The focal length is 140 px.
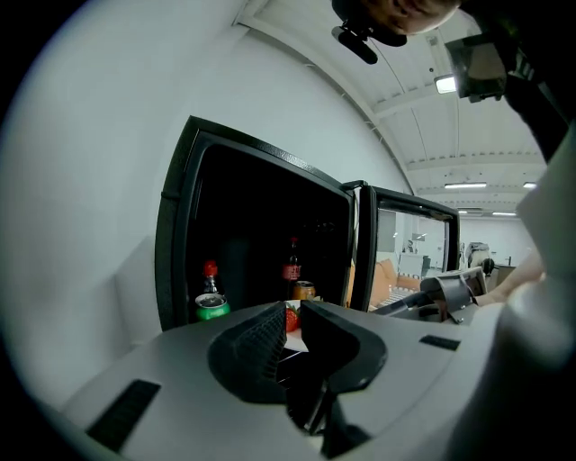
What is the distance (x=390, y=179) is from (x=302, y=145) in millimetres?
2063

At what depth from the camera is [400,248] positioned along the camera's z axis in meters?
2.395

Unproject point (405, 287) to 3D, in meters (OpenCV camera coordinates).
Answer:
(1.356, 0.659, 1.220)

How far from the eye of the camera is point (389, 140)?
1.765 meters

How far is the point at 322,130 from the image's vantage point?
1025 mm

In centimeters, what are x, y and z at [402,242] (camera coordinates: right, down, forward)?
(256.0, 26.3, 251.5)

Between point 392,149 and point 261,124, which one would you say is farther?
point 392,149

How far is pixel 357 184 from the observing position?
1.002ft

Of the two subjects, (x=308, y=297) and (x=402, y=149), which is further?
(x=402, y=149)

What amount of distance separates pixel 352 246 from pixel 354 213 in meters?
0.084

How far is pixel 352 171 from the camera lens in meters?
1.269

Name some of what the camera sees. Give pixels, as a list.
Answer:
- strawberry (291, 318)

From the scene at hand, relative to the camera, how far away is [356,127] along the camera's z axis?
54.94 inches

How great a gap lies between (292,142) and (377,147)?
1.834m

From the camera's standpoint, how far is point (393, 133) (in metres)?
1.736

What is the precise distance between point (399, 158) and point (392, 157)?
0.134 metres

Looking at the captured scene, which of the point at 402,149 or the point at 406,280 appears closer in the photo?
the point at 406,280

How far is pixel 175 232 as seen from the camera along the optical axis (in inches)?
4.93
